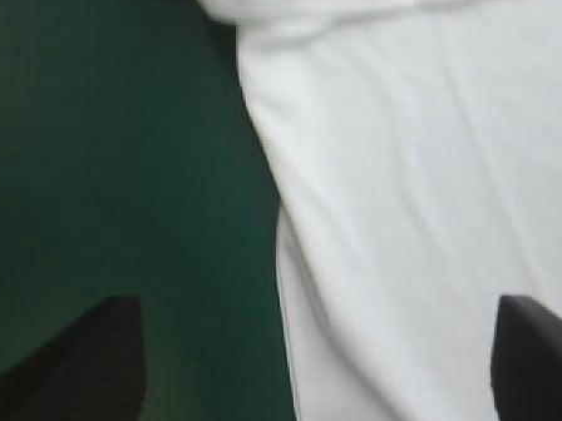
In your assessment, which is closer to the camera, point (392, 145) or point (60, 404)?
point (60, 404)

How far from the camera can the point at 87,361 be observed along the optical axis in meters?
0.10

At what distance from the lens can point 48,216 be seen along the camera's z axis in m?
0.32

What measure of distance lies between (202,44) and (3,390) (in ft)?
0.87

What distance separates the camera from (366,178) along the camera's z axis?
0.31 metres

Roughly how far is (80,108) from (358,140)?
0.14 m

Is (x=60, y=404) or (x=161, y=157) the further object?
(x=161, y=157)

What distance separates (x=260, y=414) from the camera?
311mm

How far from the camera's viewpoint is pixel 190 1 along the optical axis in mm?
329

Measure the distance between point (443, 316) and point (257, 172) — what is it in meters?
0.12

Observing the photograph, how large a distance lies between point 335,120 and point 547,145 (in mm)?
108

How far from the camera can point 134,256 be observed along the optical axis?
0.32 m

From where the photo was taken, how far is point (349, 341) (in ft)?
1.01

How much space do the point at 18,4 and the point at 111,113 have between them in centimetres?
7.9

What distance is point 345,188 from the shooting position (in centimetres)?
31.3

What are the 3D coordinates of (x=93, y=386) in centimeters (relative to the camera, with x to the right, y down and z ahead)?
(-2.9, 2.7, 10.0)

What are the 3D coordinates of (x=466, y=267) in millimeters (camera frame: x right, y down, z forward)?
(92, 28, 307)

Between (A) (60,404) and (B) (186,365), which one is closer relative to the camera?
(A) (60,404)

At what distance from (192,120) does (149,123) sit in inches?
0.87

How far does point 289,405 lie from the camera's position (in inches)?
12.19

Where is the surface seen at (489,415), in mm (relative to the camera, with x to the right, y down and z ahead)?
(101, 99, 303)
